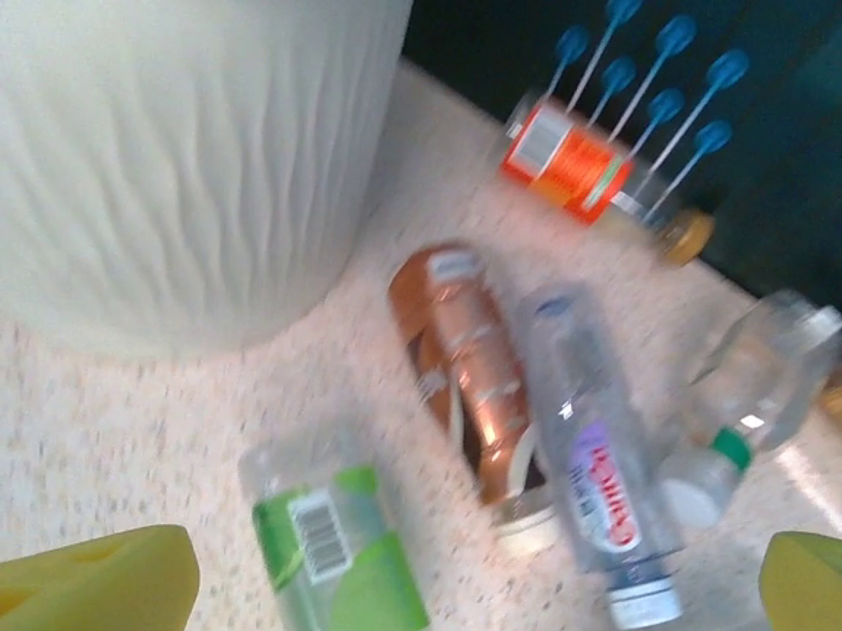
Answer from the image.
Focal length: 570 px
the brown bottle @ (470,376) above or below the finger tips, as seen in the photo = above
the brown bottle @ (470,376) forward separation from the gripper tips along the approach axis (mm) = 179
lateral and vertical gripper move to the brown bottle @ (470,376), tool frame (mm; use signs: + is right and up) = -3, -67
